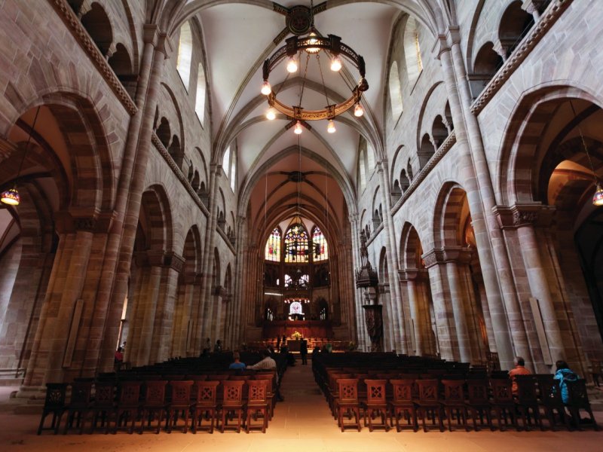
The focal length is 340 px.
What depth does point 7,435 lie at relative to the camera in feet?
17.2

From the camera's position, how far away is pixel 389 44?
16.8m

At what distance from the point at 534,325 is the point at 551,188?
8.30 metres

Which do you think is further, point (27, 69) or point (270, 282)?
point (270, 282)

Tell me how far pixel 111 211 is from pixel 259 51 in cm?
1248

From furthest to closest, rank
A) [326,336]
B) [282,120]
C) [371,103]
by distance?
[326,336] → [282,120] → [371,103]

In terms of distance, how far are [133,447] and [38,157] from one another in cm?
988

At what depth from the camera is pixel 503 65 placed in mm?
8240

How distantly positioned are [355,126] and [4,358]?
1947 cm

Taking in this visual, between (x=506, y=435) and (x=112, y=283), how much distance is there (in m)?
8.51

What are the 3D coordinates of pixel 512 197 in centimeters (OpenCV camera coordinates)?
(520, -70, 846)

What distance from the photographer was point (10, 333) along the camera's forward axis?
12778mm

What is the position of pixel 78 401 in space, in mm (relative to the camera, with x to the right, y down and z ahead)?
(-3633, 2867, 5482)

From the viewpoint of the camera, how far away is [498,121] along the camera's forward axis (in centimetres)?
858

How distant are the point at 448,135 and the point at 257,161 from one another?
53.9ft

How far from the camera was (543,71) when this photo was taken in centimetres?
712

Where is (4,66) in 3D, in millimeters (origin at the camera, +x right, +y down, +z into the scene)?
(-4479, -2401, 5047)

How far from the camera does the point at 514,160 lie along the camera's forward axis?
27.7ft

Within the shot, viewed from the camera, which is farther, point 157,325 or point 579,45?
point 157,325

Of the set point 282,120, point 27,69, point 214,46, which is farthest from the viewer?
point 282,120

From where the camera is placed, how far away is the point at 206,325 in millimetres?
16920

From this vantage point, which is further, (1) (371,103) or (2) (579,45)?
(1) (371,103)

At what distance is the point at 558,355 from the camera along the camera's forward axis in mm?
7284
